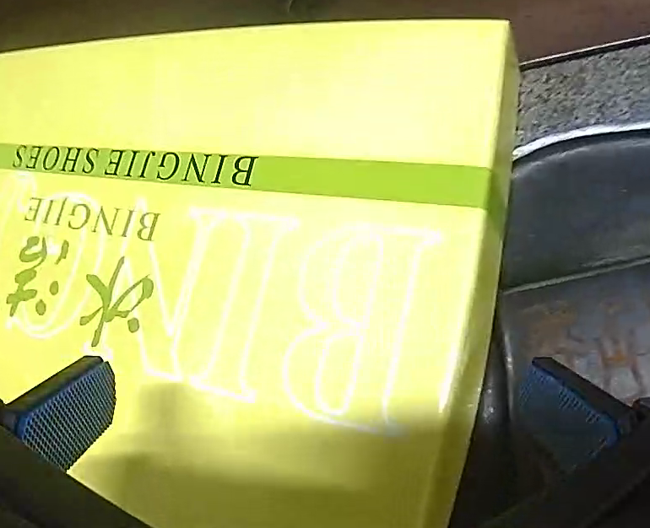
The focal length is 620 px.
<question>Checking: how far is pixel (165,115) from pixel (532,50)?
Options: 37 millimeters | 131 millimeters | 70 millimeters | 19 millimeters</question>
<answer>131 millimeters</answer>
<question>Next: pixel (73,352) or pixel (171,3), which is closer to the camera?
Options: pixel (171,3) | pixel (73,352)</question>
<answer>pixel (73,352)</answer>
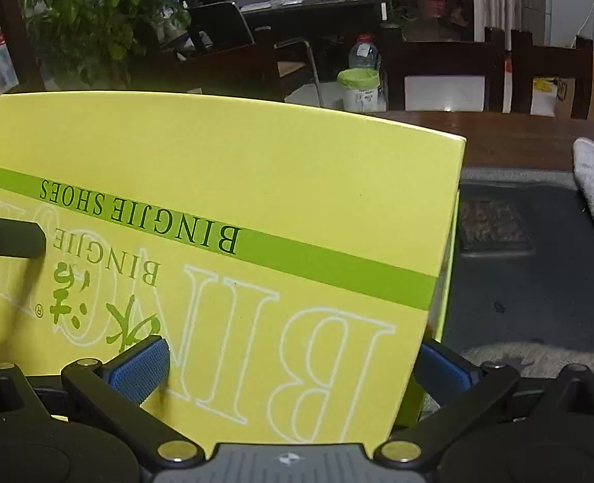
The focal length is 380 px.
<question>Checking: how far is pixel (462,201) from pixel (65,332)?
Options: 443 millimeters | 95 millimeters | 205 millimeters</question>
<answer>443 millimeters</answer>
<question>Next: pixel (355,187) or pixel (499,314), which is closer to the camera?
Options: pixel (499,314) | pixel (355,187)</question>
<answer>pixel (355,187)</answer>
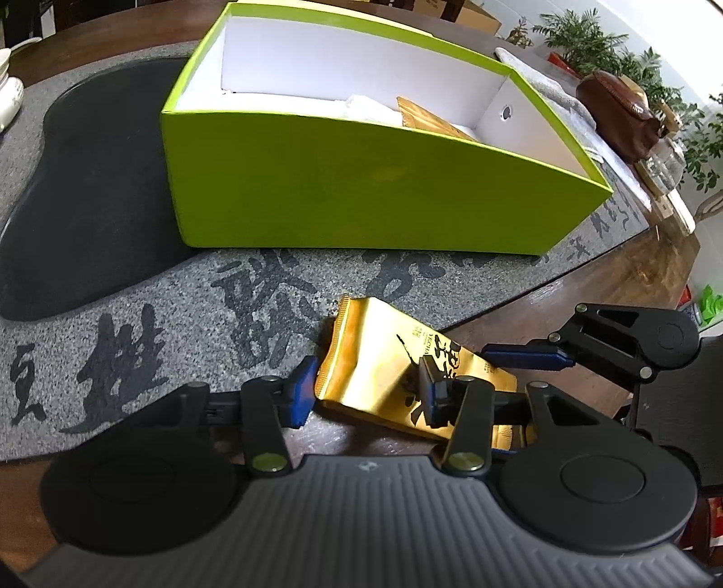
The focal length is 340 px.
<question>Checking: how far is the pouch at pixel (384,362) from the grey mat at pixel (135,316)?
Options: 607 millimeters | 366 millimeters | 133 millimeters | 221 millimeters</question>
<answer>133 millimeters</answer>
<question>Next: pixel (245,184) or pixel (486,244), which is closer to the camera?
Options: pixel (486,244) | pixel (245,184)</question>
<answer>pixel (245,184)</answer>
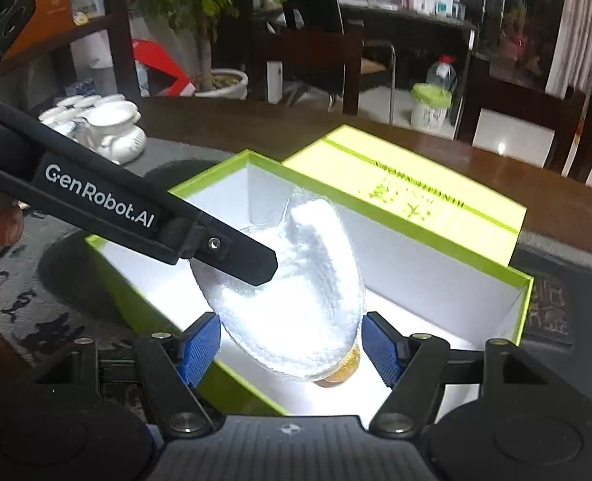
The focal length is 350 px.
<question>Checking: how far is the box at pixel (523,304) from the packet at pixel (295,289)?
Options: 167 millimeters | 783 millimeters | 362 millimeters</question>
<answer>167 millimeters</answer>
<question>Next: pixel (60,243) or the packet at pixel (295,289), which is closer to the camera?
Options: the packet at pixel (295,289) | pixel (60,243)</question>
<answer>the packet at pixel (295,289)</answer>
